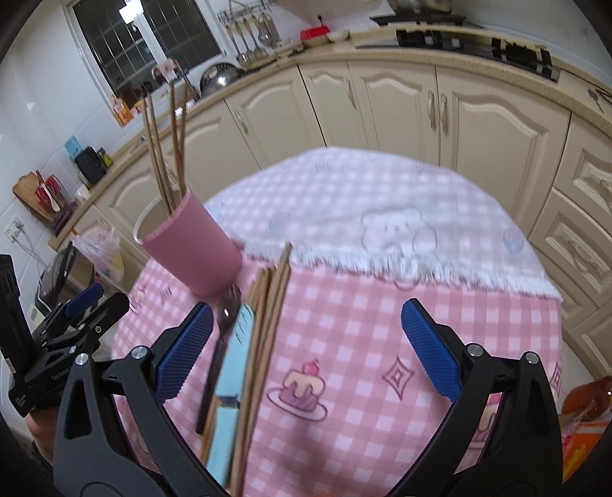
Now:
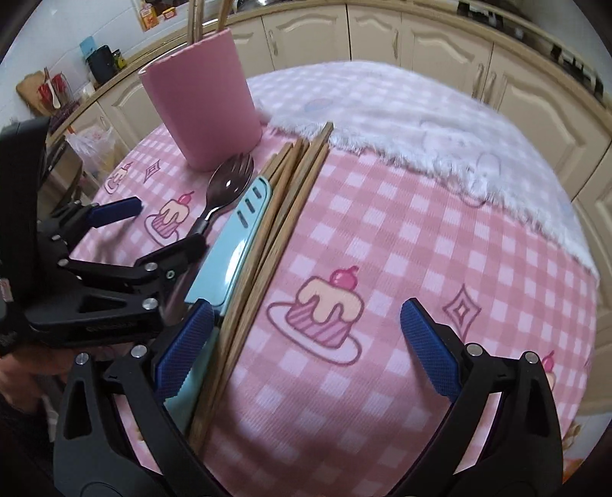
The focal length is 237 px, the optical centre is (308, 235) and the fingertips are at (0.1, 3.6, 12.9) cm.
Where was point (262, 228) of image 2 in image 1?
[253, 341]
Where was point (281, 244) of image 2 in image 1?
[268, 350]
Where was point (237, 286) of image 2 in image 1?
[245, 381]
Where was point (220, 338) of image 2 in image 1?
[241, 414]
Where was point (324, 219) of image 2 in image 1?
[293, 329]
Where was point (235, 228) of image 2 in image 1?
[236, 344]
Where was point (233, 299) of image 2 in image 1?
[244, 390]
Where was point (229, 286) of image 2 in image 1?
[240, 382]
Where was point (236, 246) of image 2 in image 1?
[239, 357]
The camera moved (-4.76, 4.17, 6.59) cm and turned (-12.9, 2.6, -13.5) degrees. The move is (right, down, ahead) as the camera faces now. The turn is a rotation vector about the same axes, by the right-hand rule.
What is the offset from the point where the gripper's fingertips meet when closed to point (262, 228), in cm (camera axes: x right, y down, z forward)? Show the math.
In image 1: (253, 341)
Lens distortion: too large to triangulate
Depth by eye ≈ 14.1 cm
Right of the camera = (x - centre x) * depth / focal length = (262 - 308) * 14.1 / 237 = -2.7 cm
Down from the camera = (y - centre y) * depth / focal length = (228 - 235) * 14.1 / 237 = -0.4 cm
From the fingertips = (right, down, depth) - fingertips = (-2.7, -0.4, 14.1) - (0.1, 3.6, 12.9) = (-2.8, -4.0, 1.2) cm
Would the fingertips close on that exact spot? no
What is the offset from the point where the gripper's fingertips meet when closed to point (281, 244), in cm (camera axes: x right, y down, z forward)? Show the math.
In image 1: (268, 350)
Lens distortion: too large to triangulate
Depth by eye ≈ 14.0 cm
Right of the camera = (x - centre x) * depth / focal length = (281 - 308) * 14.0 / 237 = -1.6 cm
Down from the camera = (y - centre y) * depth / focal length = (244 - 235) * 14.0 / 237 = 0.5 cm
From the fingertips = (right, down, depth) - fingertips = (-1.6, 0.5, 14.0) - (0.1, 3.6, 12.9) = (-1.7, -3.1, 1.1) cm
Would the fingertips close on that exact spot? no
